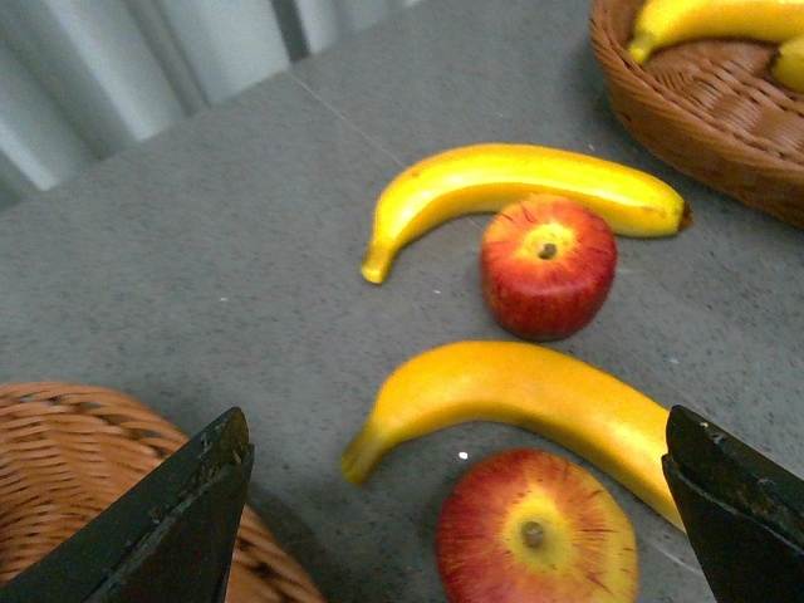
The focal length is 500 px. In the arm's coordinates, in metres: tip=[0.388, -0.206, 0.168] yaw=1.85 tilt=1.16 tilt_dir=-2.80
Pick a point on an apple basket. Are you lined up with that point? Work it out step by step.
Apple basket: pixel (98, 439)
Going straight down, the gripper lands at: (457, 520)
Offset right in the picture ≈ -0.147 m
Offset up in the picture ≈ 0.034 m
Picture right, in the arm's axes = (cos(yaw), sin(yaw)) = (cos(1.85), sin(1.85)) = (-0.276, 0.961)
Picture up, in the arm's axes = (-sin(yaw), cos(yaw)) = (-0.961, -0.276)
Move = offset right × picture right + offset up × picture up = -0.147 × (-0.276, 0.961) + 0.034 × (-0.961, -0.276) = (0.008, -0.151) m
Goal = tip + move = (0.388, -0.206) + (0.008, -0.151) = (0.396, -0.357) m
Distance to move = √(0.008² + (-0.151)²) = 0.151 m
Lined up (within 0.02 m)? 0.151 ≥ 0.02, so no
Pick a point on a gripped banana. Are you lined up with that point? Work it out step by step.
Gripped banana: pixel (529, 386)
Going straight down, the gripper lands at: (457, 520)
Offset right in the picture ≈ 0.035 m
Offset up in the picture ≈ 0.062 m
Picture right, in the arm's axes = (cos(yaw), sin(yaw)) = (cos(1.85), sin(1.85)) = (-0.276, 0.961)
Picture up, in the arm's axes = (-sin(yaw), cos(yaw)) = (-0.961, -0.276)
Move = offset right × picture right + offset up × picture up = 0.035 × (-0.276, 0.961) + 0.062 × (-0.961, -0.276) = (-0.069, 0.017) m
Goal = tip + move = (0.388, -0.206) + (-0.069, 0.017) = (0.319, -0.189) m
Distance to move = √((-0.069)² + 0.017²) = 0.071 m
Lined up (within 0.02 m)? 0.071 ≥ 0.02, so no
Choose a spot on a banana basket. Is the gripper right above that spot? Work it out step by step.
Banana basket: pixel (687, 122)
Going straight down, the gripper lands at: (457, 520)
Offset right in the picture ≈ 0.139 m
Offset up in the picture ≈ 0.204 m
Picture right, in the arm's axes = (cos(yaw), sin(yaw)) = (cos(1.85), sin(1.85)) = (-0.276, 0.961)
Picture up, in the arm's axes = (-sin(yaw), cos(yaw)) = (-0.961, -0.276)
Move = offset right × picture right + offset up × picture up = 0.139 × (-0.276, 0.961) + 0.204 × (-0.961, -0.276) = (-0.234, 0.077) m
Goal = tip + move = (0.388, -0.206) + (-0.234, 0.077) = (0.154, -0.129) m
Distance to move = √((-0.234)² + 0.077²) = 0.246 m
Lined up (within 0.02 m)? 0.246 ≥ 0.02, so no
